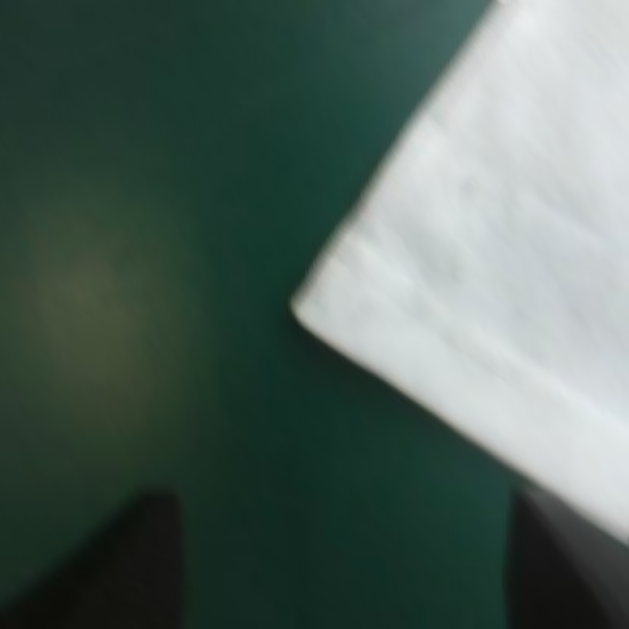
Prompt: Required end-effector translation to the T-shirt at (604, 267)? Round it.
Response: 6cm right, 3cm up and 6cm forward, gripper frame.

